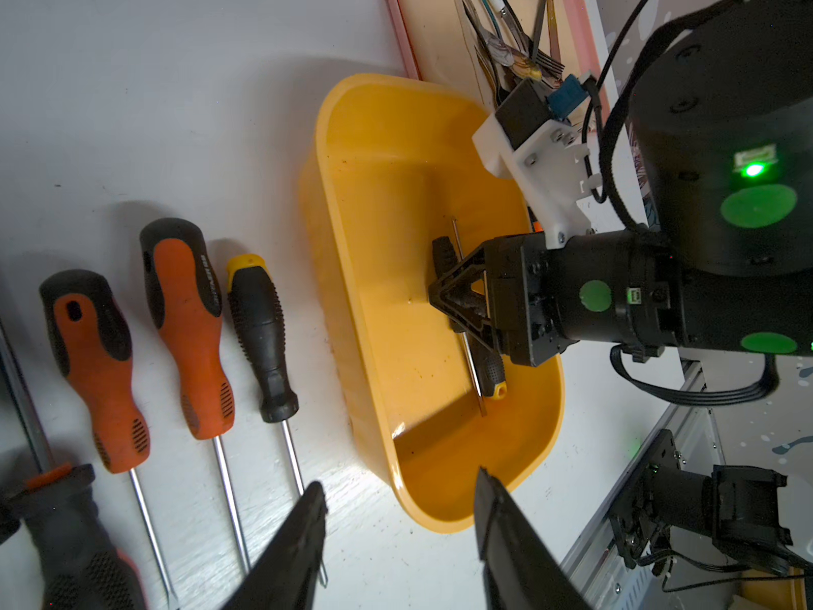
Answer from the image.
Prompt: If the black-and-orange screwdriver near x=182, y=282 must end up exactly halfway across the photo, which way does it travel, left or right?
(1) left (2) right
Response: 2

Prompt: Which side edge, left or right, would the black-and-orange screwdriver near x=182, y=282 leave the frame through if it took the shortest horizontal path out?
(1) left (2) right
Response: 1

